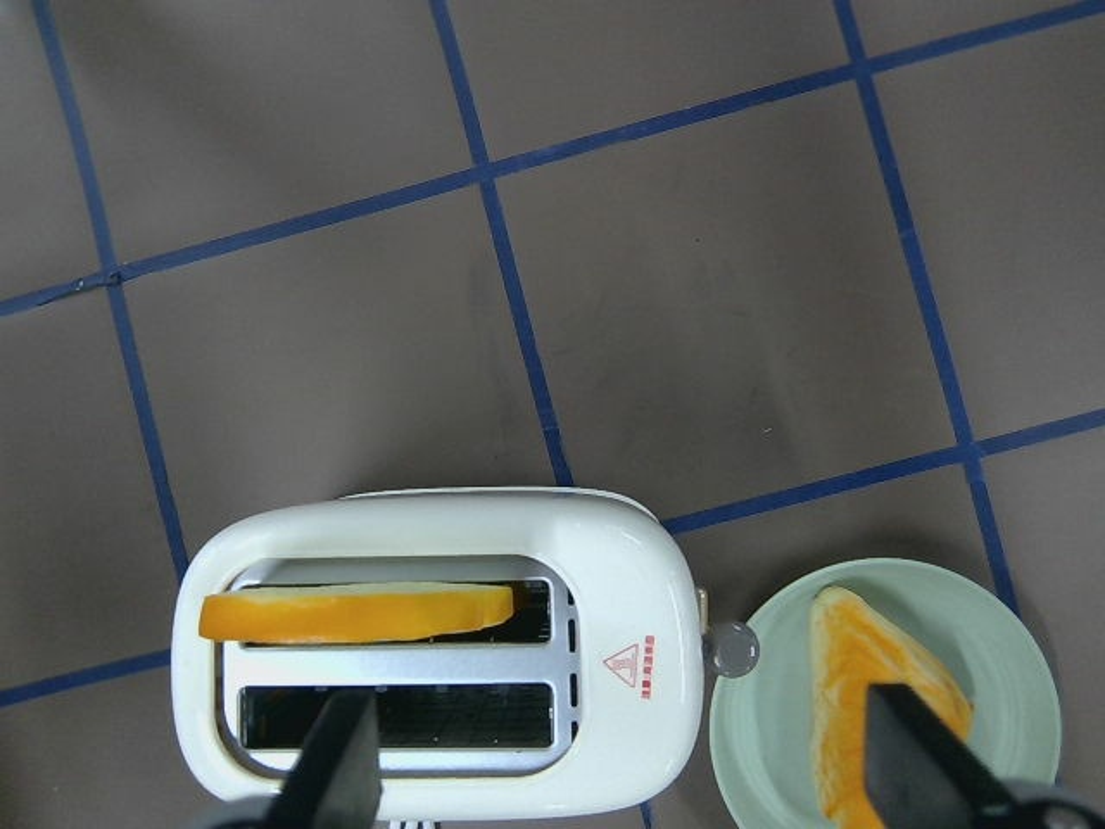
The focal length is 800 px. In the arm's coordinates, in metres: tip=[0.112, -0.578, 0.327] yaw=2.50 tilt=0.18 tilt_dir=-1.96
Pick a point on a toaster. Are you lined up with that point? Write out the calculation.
Toaster: at (558, 712)
Where the gripper would land: (606, 584)
Error right in the image ≈ -0.021 m
Error up in the image ≈ -0.052 m
Image right, in the arm's axes = (cos(yaw), sin(yaw)) = (cos(2.50), sin(2.50)) = (-0.801, 0.598)
Image up, in the arm's axes = (-sin(yaw), cos(yaw)) = (-0.598, -0.801)
Move = error right × image right + error up × image up = -0.021 × (-0.801, 0.598) + (-0.052) × (-0.598, -0.801) = (0.048, 0.029) m
New position = tip + move = (0.112, -0.578) + (0.048, 0.029) = (0.160, -0.549) m
Distance to move = √(0.048² + 0.029²) = 0.056 m
Lined up (within 0.02 m)? 0.056 ≥ 0.02, so no
